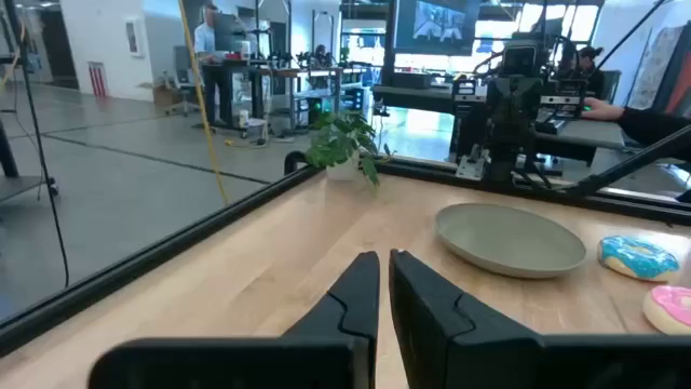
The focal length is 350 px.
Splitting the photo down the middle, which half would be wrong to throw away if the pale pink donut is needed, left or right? right
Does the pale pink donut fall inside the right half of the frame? yes
